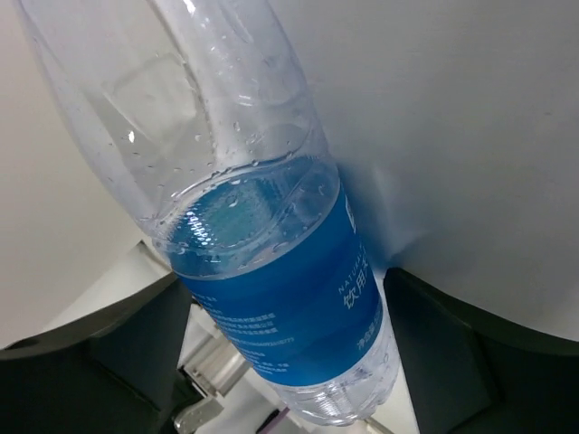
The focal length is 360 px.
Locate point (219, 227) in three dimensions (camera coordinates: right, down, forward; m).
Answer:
(-0.021, 0.002, 0.098)

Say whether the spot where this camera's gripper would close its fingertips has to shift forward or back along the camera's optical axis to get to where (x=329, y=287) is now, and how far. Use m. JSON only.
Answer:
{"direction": "back", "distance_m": 0.039}

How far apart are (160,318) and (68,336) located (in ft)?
0.110

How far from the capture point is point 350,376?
12.9 centimetres

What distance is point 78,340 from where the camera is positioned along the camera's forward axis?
0.246 ft

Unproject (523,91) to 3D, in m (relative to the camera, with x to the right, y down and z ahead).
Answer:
(0.044, -0.025, 0.068)

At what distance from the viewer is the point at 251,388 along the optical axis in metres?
0.749

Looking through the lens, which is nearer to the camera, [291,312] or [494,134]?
[494,134]

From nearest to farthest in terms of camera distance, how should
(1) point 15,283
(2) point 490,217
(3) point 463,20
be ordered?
(3) point 463,20
(2) point 490,217
(1) point 15,283

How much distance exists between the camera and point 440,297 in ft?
0.335

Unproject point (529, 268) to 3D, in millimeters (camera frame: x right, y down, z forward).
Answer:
(63, 13, 95)

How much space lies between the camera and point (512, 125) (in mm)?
73

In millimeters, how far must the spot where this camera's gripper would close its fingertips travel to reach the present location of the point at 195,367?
408

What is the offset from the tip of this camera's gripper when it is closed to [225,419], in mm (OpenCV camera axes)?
(-140, 379, 566)

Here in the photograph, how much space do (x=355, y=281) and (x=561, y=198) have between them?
61 millimetres

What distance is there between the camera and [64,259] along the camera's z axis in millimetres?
142

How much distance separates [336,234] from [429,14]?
5.9cm

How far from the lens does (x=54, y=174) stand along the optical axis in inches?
4.82

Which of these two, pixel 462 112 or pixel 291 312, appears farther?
pixel 291 312

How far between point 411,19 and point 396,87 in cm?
1.6

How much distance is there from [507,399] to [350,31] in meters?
0.083

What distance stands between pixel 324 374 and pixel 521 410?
71 mm

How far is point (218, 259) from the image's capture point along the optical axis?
0.099 m

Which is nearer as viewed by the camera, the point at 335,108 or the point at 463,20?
the point at 463,20

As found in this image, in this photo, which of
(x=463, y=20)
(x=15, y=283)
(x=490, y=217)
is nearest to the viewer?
(x=463, y=20)

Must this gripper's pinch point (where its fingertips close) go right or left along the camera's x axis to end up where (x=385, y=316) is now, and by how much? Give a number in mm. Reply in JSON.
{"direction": "right", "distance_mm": 40}

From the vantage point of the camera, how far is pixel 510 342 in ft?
0.224
